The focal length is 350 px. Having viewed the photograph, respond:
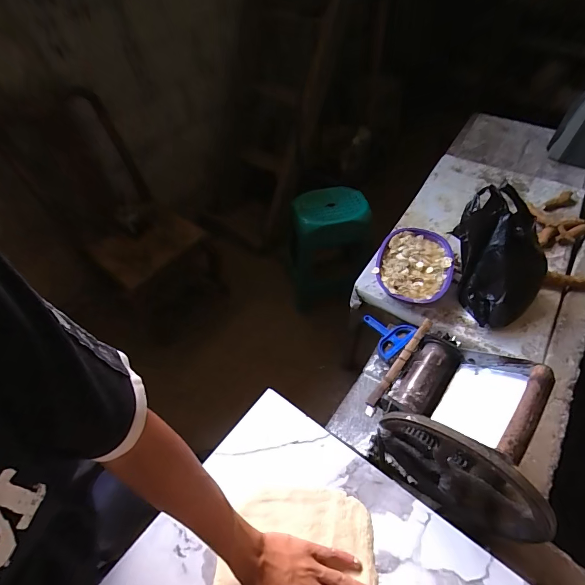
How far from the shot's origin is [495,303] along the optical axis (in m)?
0.941

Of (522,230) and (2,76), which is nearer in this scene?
(522,230)

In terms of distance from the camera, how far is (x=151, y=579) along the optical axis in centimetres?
47.8

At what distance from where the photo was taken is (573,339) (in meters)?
0.954

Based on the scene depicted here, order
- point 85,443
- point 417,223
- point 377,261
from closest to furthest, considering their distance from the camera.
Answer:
point 85,443 → point 377,261 → point 417,223

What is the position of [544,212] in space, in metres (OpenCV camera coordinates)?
(0.940, -0.300, 1.291)

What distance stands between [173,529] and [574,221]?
5.026 ft

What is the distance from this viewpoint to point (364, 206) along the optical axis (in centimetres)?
149.8

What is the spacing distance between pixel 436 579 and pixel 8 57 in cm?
175.8

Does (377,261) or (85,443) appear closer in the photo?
(85,443)

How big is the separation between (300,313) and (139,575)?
1.407 metres

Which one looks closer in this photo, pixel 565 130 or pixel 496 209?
pixel 496 209

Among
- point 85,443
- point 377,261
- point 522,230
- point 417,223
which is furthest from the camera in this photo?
point 417,223

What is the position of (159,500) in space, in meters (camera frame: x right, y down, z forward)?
(-0.149, 0.233, 0.388)

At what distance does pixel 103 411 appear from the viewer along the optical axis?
0.304m

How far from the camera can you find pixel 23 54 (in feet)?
3.782

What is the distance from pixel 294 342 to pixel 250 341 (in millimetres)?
257

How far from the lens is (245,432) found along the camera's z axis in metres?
0.604

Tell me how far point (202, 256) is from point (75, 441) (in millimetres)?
1399

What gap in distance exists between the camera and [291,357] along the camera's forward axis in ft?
6.038

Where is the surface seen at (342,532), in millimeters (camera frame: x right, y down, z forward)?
(72, 349, 503)

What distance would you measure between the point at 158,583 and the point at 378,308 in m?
0.859

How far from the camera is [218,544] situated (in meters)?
0.423
